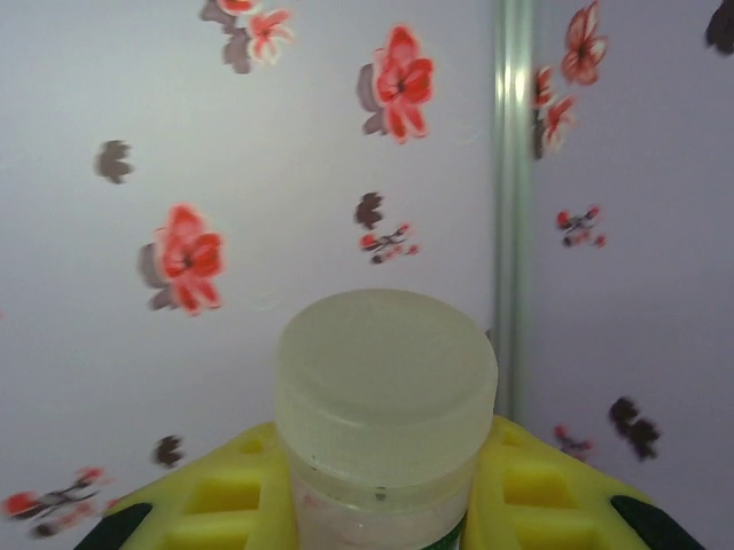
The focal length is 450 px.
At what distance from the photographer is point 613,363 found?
42.0cm

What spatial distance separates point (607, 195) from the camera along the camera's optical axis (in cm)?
40.8

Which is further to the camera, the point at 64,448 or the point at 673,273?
the point at 64,448

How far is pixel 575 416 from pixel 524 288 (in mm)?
153

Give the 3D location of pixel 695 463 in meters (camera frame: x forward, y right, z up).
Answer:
(0.347, 0.255, -0.148)

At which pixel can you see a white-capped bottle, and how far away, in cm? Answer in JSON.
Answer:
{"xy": [387, 378], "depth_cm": 6.9}

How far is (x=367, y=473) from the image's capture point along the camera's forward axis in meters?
0.064

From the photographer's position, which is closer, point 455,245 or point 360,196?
point 360,196

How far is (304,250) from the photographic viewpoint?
502 mm

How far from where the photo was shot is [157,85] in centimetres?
43.2

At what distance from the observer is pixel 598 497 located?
6.2 centimetres

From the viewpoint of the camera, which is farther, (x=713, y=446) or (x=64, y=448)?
(x=64, y=448)

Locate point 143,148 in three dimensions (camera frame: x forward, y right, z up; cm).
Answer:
(44.1, -22.5, 12.7)

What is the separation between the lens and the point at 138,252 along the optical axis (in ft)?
1.517

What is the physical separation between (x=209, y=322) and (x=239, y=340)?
1.53 inches

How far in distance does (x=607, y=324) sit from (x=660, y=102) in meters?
0.198

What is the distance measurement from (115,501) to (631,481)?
55.4 centimetres

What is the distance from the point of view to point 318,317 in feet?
0.265
